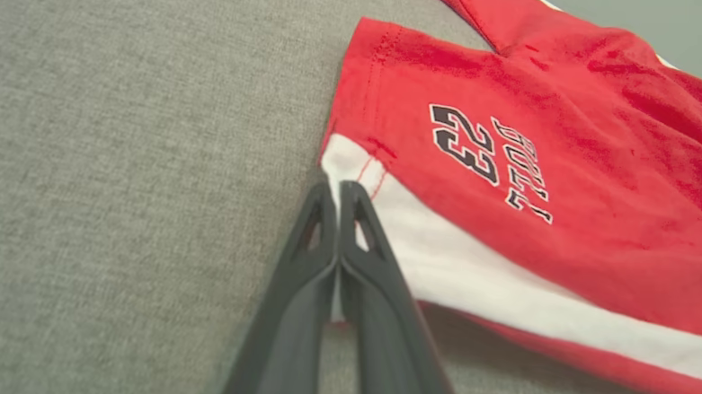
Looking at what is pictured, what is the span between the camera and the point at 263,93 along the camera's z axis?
6.46 inches

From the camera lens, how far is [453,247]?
0.150 metres

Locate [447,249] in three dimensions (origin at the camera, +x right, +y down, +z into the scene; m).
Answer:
(0.032, 0.017, 0.148)

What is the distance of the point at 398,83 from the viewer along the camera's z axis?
0.186 metres

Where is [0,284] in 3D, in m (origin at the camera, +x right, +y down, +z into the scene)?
(-0.084, 0.021, 0.099)

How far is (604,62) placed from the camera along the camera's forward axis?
0.283 m

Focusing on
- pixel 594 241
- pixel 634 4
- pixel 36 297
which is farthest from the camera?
pixel 634 4

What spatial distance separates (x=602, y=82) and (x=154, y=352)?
0.954ft

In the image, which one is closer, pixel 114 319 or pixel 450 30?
pixel 114 319

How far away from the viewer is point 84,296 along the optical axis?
10.6 centimetres

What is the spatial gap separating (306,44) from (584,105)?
15.6 cm

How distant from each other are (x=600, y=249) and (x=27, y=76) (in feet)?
0.706

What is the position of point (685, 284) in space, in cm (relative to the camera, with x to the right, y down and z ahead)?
(13.6, 3.6, 18.5)

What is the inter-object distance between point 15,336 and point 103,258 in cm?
2.6

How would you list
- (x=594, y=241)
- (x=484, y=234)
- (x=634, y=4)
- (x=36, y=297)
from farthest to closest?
(x=634, y=4) → (x=594, y=241) → (x=484, y=234) → (x=36, y=297)

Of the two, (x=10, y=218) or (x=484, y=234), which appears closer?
(x=10, y=218)

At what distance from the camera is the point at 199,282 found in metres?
0.118

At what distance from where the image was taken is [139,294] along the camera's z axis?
0.363 feet

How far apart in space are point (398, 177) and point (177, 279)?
78mm

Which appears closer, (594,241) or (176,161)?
(176,161)

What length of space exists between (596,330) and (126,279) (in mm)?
145

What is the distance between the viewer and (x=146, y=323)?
0.109 metres

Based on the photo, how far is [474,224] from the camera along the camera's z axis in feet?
0.512
